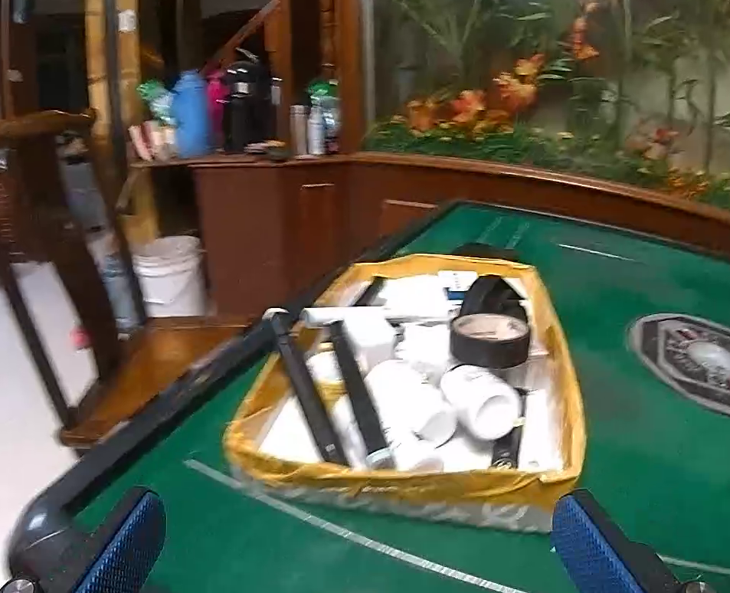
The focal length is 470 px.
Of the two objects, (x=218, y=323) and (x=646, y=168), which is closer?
(x=218, y=323)

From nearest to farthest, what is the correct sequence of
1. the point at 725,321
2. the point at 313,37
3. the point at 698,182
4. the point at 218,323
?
the point at 725,321, the point at 218,323, the point at 698,182, the point at 313,37

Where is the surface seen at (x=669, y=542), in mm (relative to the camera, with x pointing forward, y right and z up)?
(197, 174, -131)

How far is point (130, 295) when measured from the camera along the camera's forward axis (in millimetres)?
952

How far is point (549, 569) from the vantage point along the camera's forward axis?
0.20 metres

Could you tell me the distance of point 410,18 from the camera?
1.40 m

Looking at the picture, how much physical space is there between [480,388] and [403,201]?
1.38 meters

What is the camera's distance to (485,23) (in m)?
1.30

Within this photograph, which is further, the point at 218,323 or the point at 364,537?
the point at 218,323

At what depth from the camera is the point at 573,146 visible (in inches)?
53.23

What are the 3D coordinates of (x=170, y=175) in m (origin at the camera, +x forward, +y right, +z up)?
(1.984, -0.881, 0.575)

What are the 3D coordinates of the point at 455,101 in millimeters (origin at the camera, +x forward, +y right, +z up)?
(1432, 292, 643)

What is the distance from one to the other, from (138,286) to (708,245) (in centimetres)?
157.2

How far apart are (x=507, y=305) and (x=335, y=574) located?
246 mm

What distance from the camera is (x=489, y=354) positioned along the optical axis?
29.1 centimetres

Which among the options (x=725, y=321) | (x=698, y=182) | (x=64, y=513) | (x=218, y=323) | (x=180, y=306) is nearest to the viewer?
(x=64, y=513)

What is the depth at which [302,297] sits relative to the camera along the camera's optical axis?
47.3 cm

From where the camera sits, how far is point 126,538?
75mm

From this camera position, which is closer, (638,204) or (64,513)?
(64,513)

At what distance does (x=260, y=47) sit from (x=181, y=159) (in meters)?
0.59

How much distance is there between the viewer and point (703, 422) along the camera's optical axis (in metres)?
0.29

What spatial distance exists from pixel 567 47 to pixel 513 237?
0.96 metres

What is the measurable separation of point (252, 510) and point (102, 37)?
241.6 centimetres
